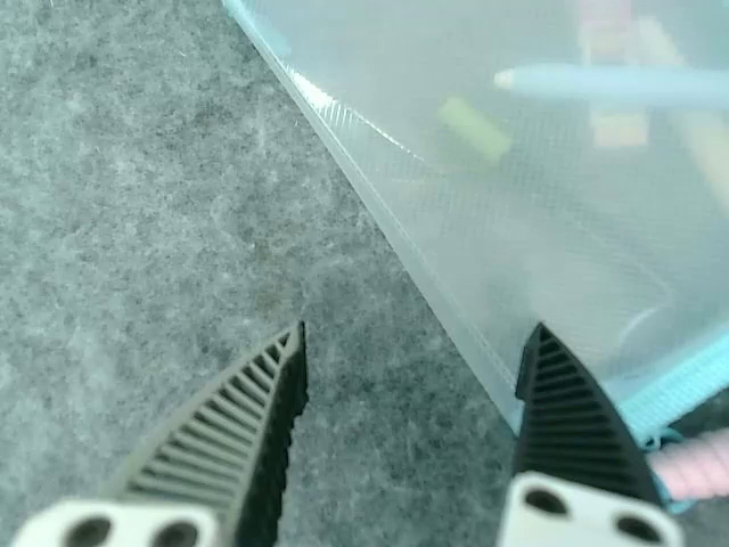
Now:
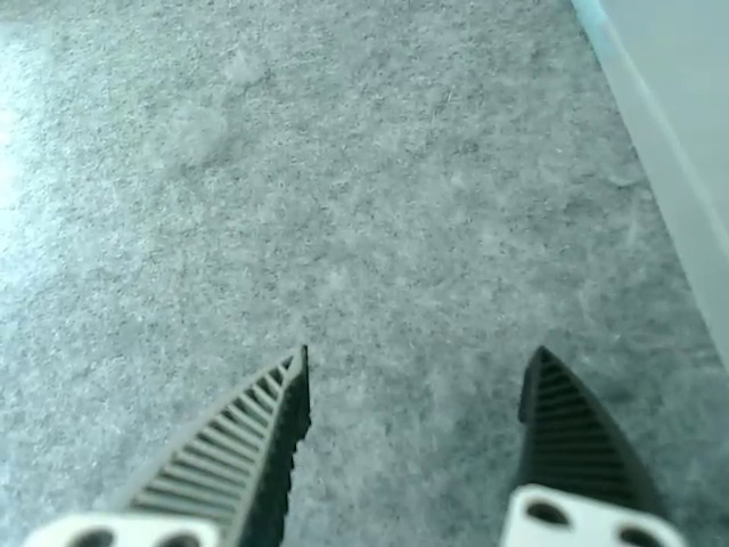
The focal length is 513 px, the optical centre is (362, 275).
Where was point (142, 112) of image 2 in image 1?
out of view
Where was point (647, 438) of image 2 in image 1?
[307, 347]
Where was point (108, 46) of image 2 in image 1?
out of view
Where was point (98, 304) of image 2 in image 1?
out of view
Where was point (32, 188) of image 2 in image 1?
out of view
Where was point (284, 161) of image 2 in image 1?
out of view
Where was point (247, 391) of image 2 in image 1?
on the gripper
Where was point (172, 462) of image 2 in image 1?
on the gripper
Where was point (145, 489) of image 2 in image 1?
on the gripper
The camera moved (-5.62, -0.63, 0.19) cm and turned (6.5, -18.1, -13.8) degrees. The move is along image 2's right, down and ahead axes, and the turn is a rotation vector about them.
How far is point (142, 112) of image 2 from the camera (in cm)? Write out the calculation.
In image 1: out of view, so can't triangulate
Depth by eye ≈ 26.7 cm
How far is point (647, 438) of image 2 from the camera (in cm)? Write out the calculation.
In image 1: (307, 347)
Lens distortion: small
With the camera's turn undone = (307, 347) rotated by (-6.5, 18.1, 13.8) degrees = (446, 413)
Parallax in x = 446 − 647 = -201 px
Pixels from centre = 446 − 362 = 84 px
Depth = (focal length × move right − pixels from centre × move ahead) / parallax = (513 × (-5.62) − 84 × 0.19) / (-201) = (-2883.06 − 15.96) / (-201) = -2899.02 / (-201) = 14.4 cm
